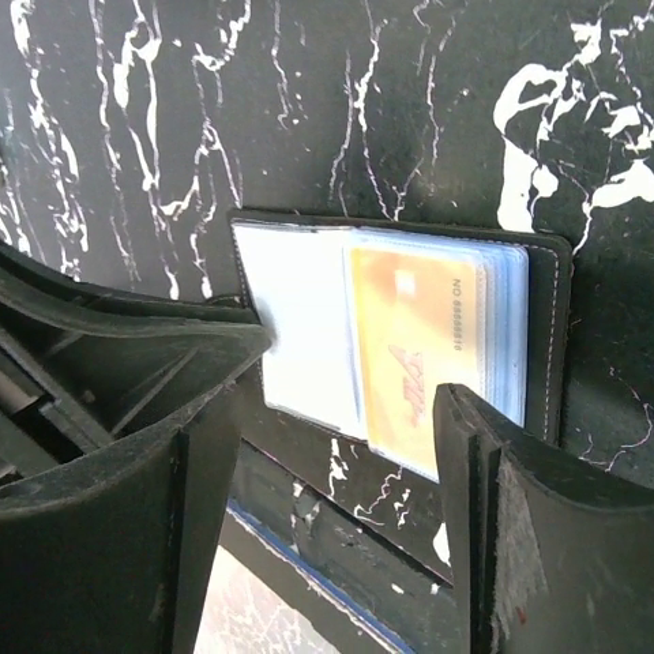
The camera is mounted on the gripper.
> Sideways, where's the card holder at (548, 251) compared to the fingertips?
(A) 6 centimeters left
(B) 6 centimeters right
B
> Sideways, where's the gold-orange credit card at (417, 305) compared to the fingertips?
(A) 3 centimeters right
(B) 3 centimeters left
A
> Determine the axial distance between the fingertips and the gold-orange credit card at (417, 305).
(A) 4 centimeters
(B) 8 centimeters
A
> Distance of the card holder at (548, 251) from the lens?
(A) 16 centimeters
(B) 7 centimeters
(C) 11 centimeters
A
